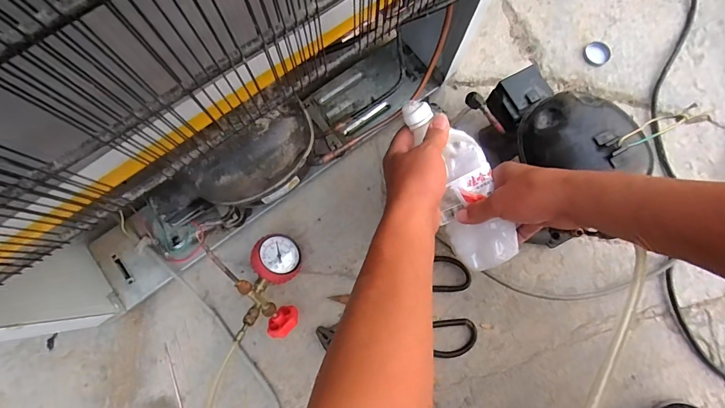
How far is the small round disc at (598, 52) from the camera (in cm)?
61.1
